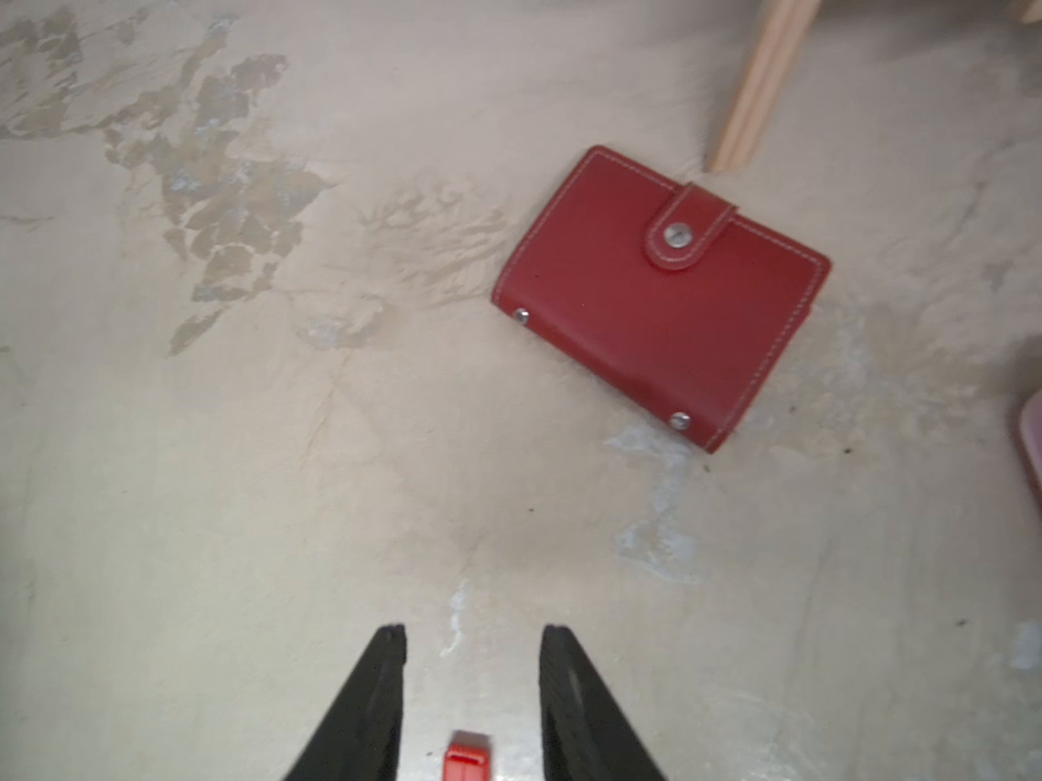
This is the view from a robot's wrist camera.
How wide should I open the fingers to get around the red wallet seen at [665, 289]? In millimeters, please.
105 millimeters
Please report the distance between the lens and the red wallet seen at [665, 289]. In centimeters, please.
17.6 centimeters
